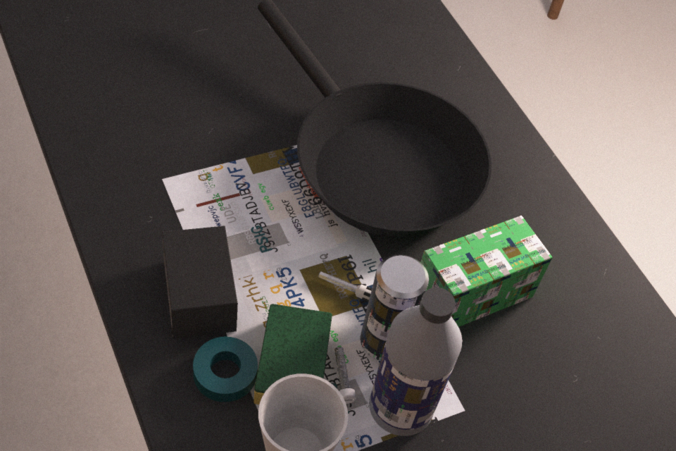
Give the depth of the bottle @ 416,364 relative to the camera. 87.0 cm
How distant is the pan @ 386,150 from the bottle @ 416,364? 41.2 cm
Quick one: depth of the pan @ 386,150? 121.6 cm
depth of the sponge @ 292,345 99.5 cm
Depth to the spot at pixel 214,303, please. 98.7 cm
What's the depth to the spot at pixel 419,151? 122.0 cm
If I'm looking through this camera, how far away is the spot at pixel 393,402? 93.6 cm
whether the spot at pixel 403,297 is farther from the viewer than the spot at pixel 586,108 no
